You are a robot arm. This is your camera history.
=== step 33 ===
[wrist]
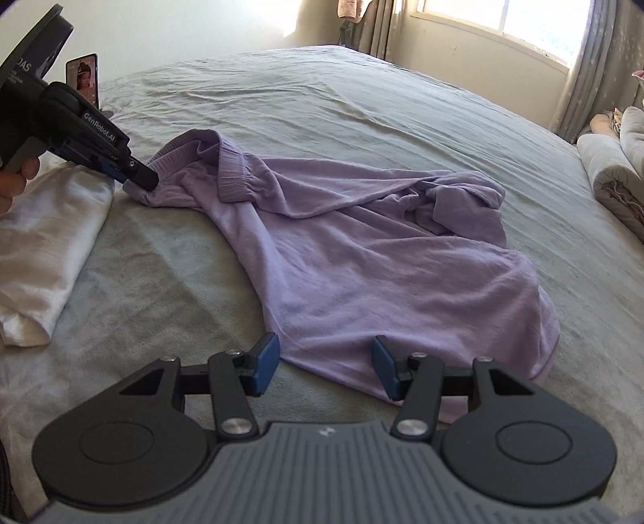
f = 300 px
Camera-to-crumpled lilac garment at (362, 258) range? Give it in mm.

221

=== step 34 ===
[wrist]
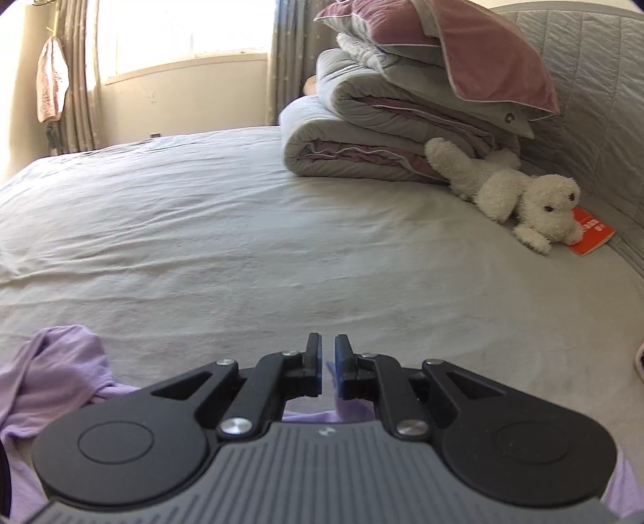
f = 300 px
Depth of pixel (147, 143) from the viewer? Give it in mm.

1048

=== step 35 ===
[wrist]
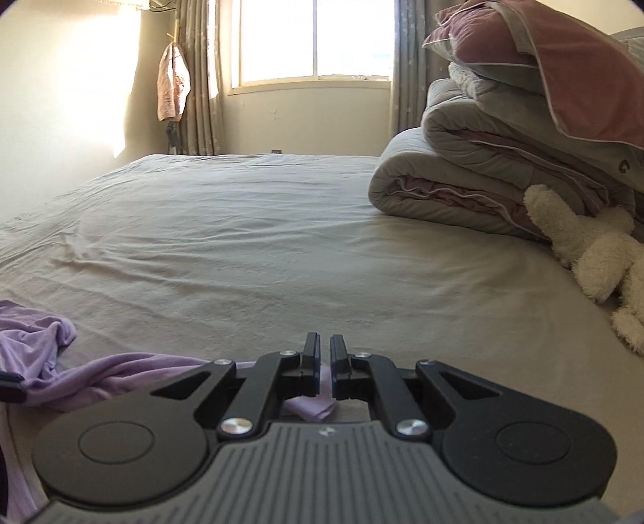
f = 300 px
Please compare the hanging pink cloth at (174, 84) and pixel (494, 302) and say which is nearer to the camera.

pixel (494, 302)

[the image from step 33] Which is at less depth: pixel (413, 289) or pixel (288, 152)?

pixel (413, 289)

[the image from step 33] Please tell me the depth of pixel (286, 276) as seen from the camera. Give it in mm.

203

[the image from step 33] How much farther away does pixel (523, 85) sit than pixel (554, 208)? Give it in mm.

1230

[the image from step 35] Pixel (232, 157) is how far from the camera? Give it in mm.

1297

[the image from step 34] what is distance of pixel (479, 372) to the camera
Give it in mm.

222

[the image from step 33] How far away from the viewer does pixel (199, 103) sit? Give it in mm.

473

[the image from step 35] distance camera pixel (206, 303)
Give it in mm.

311

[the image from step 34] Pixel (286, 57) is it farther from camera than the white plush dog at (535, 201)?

Yes.

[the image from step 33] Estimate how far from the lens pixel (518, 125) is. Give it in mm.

814

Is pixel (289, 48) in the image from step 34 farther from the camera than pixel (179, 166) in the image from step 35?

Yes.

